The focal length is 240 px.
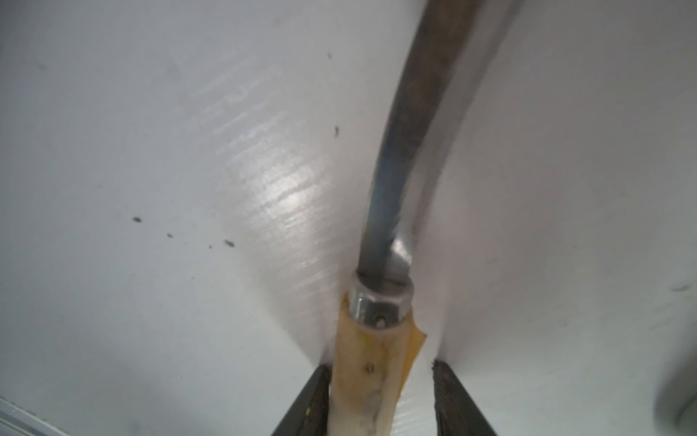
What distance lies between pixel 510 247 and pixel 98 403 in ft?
0.57

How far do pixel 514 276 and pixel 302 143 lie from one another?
7.2 centimetres

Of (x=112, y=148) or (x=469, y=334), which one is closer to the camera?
(x=112, y=148)

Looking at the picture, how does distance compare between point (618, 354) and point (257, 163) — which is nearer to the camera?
point (257, 163)

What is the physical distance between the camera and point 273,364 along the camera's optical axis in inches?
3.75

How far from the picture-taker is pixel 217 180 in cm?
6.5

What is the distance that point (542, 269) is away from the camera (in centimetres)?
7.5

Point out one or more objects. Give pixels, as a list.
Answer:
- loose sickle [403, 188]

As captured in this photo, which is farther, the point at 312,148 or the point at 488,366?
the point at 488,366

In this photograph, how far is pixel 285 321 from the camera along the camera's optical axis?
86 millimetres

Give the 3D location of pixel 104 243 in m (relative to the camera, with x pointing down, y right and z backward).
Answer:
(0.004, -0.078, -0.073)

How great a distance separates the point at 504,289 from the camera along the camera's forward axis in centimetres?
7.9

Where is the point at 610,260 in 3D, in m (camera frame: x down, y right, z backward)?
(0.008, 0.074, -0.073)

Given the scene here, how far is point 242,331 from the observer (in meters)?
0.09

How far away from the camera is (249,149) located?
0.06 m

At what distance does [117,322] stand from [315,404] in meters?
0.07

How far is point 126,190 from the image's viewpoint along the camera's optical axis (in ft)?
0.22

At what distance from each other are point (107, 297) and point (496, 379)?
0.14m
